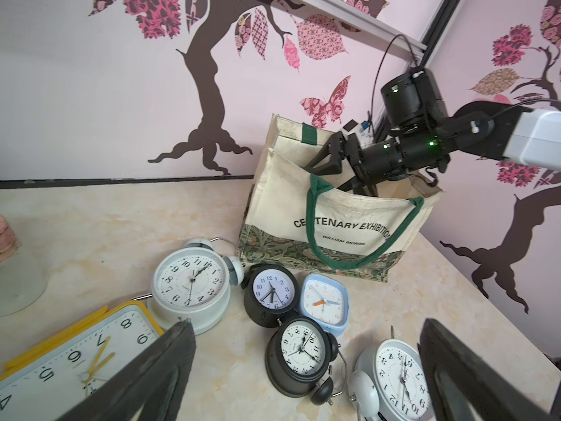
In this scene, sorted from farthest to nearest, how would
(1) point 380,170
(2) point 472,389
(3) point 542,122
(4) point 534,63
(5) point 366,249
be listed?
(4) point 534,63, (5) point 366,249, (1) point 380,170, (3) point 542,122, (2) point 472,389

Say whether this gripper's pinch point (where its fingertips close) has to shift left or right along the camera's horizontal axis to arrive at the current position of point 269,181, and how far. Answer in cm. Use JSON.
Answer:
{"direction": "left", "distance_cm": 2.5}

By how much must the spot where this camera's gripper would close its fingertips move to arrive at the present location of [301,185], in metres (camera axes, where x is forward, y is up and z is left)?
(0.250, 0.083, -0.022)

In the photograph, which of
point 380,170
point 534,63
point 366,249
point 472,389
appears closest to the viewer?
point 472,389

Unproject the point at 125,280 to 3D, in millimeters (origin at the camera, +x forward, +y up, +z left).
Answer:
(389, -100, 234)

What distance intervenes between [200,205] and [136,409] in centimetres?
49.8

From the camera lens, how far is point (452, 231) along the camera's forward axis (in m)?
0.696

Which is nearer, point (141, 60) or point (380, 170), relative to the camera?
point (380, 170)

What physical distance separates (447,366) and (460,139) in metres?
0.281

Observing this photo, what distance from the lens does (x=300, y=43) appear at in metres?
0.550

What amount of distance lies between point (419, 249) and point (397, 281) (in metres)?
0.180

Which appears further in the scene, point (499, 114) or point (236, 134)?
point (236, 134)

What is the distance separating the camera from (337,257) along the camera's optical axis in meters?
0.453

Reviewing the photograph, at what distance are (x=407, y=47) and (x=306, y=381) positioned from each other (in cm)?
84.9

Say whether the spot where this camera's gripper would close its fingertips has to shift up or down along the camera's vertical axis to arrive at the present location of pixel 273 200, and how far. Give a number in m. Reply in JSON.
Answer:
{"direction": "up", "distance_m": 0.062}

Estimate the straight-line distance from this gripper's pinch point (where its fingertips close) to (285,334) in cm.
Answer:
27.9

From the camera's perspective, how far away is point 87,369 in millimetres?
305

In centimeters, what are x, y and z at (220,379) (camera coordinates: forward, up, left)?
(32.5, -20.7, 7.7)

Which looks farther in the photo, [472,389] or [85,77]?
[85,77]

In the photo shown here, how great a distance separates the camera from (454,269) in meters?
0.628

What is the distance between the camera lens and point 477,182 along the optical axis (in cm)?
62.2

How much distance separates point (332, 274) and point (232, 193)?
308 millimetres

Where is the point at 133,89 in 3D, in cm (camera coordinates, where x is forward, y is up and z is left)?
(47.8, 22.0, 28.4)

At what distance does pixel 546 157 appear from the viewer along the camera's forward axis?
222mm

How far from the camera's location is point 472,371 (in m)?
0.061

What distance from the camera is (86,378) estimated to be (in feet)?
0.989

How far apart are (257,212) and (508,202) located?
66.3 centimetres
